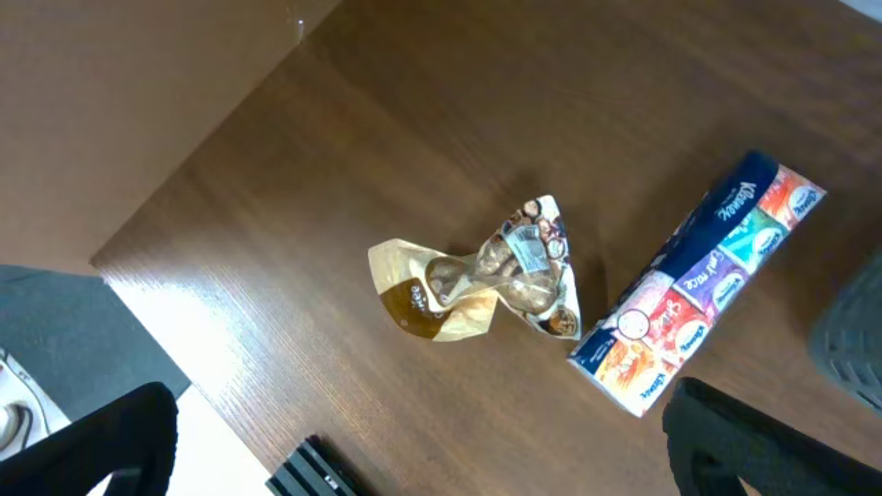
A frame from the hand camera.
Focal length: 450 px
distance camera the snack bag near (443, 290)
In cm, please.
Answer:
43.8 centimetres
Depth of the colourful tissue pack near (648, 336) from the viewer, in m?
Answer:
0.393 metres
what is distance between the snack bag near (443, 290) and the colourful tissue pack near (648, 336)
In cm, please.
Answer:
19.0 centimetres
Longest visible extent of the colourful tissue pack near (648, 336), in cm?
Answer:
26.3 centimetres
